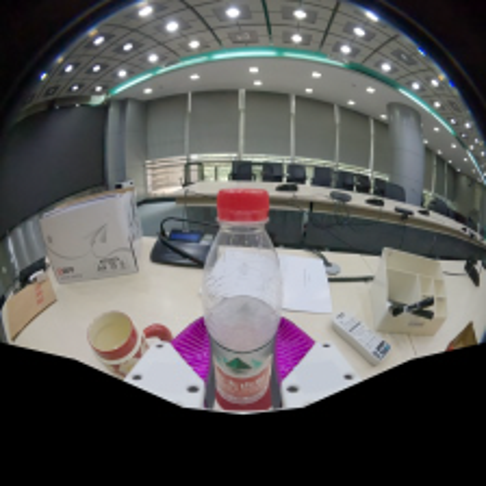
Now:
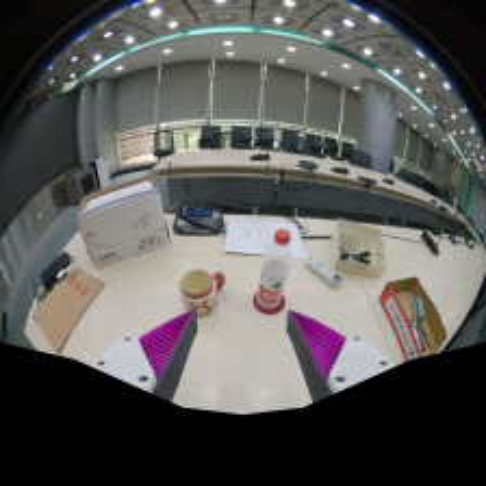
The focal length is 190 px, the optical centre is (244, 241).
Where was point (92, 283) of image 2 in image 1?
[48, 295]
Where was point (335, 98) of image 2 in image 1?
[364, 131]
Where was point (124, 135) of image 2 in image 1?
[156, 163]
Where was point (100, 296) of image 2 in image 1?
[49, 310]
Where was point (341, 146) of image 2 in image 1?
[374, 183]
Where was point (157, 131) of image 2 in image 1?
[187, 162]
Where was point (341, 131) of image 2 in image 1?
[373, 166]
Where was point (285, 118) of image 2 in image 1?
[317, 154]
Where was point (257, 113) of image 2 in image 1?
[289, 150]
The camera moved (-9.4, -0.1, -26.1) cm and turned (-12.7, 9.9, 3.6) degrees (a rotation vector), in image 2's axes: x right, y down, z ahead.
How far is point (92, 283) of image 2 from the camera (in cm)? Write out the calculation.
In image 1: (48, 295)
Lens distortion: too large to triangulate
Estimated depth: about 48.0 cm
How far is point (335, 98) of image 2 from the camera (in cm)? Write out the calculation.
In image 1: (364, 131)
Lens distortion: too large to triangulate
Estimated depth: about 399.7 cm
